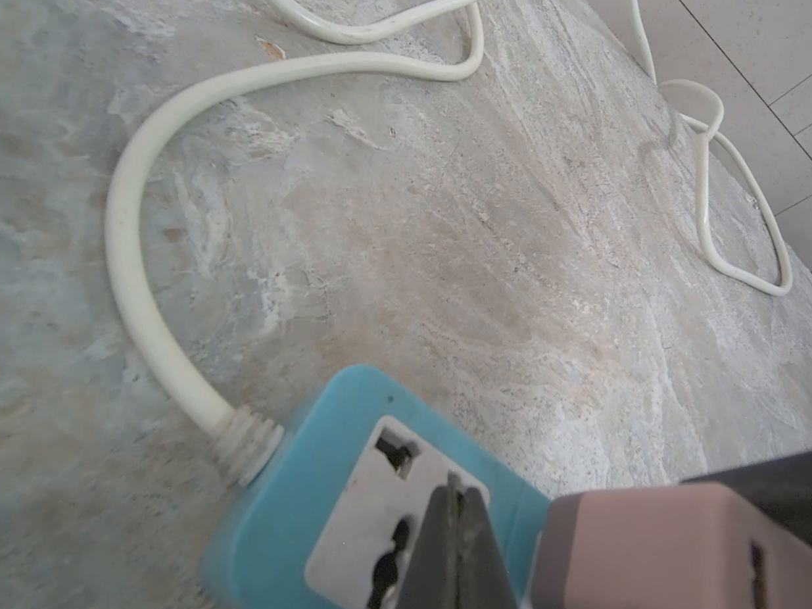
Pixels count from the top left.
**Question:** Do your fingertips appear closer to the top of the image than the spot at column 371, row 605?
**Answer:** yes

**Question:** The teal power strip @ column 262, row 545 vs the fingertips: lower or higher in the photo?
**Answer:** lower

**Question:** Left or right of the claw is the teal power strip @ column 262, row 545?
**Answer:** left

